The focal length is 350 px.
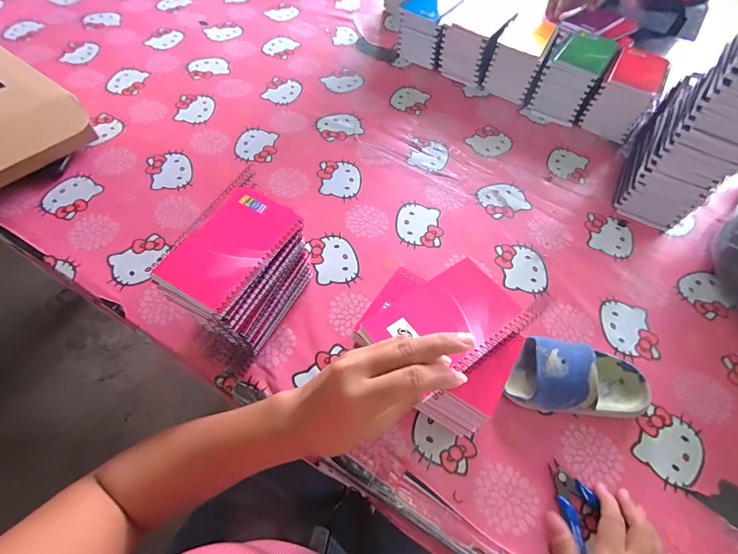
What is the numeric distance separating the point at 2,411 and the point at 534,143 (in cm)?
181.8

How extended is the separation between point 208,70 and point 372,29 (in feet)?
1.272

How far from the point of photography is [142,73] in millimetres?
693

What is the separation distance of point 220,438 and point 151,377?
50.27 inches

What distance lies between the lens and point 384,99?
698 millimetres

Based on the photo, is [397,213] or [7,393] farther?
[7,393]

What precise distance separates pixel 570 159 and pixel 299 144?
489 millimetres

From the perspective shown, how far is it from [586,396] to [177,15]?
107.7 centimetres

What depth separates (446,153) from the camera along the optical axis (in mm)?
628

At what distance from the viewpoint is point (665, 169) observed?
0.505m

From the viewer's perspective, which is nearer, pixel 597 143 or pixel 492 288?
pixel 492 288

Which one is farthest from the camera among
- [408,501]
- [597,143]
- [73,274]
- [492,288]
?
[597,143]

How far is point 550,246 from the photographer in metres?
0.539

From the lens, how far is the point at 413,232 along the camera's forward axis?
53.8 centimetres

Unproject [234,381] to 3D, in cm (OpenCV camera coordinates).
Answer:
(-15.8, 12.3, 41.3)

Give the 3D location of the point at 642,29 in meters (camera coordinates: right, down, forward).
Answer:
(0.677, -0.613, 0.870)

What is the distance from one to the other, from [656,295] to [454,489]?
1.314 ft

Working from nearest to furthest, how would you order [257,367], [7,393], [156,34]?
[257,367] < [156,34] < [7,393]

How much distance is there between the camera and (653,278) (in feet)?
1.702

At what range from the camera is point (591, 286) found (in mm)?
506

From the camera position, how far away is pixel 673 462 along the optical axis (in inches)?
15.61

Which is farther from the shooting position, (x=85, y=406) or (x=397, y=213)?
(x=85, y=406)

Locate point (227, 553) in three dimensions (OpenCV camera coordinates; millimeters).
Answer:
(-94, 183, 233)
